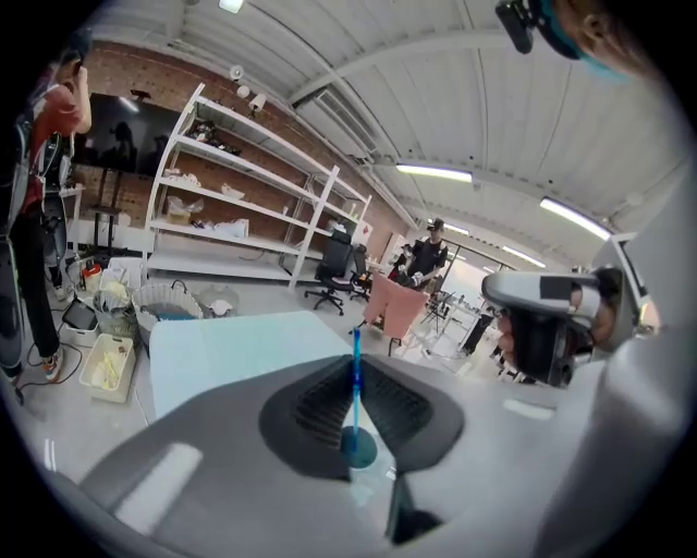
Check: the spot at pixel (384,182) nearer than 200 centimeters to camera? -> Nope
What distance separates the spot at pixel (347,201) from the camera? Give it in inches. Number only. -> 127.3
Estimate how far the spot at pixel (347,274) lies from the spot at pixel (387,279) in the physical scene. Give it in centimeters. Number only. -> 129.3
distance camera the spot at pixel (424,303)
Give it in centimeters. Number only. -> 150.9
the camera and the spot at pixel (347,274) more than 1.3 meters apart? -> Yep
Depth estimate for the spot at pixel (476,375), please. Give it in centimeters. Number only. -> 201.1
